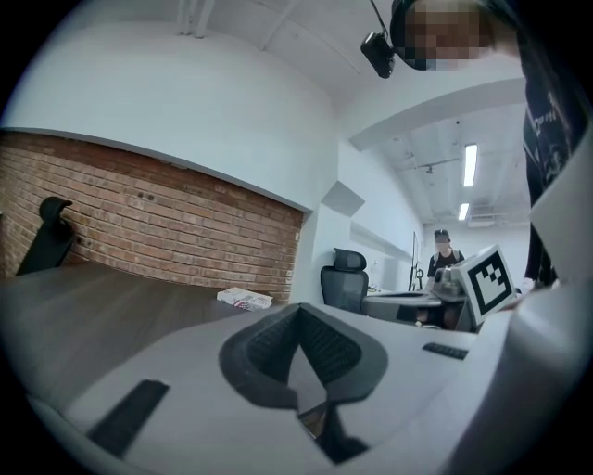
How much is the distance from the spot at (239, 170) to the spot at (393, 250)?
A) 63.9 centimeters
B) 255.7 centimeters
C) 127.8 centimeters
B) 255.7 centimeters
Is the spot at (303, 264) farther from the camera than the spot at (211, 136), or is it the other way around?
A) the spot at (303, 264)
B) the spot at (211, 136)
A) the spot at (303, 264)
Which is farther out, the spot at (328, 236) or the spot at (239, 170)?
A) the spot at (328, 236)
B) the spot at (239, 170)
A) the spot at (328, 236)
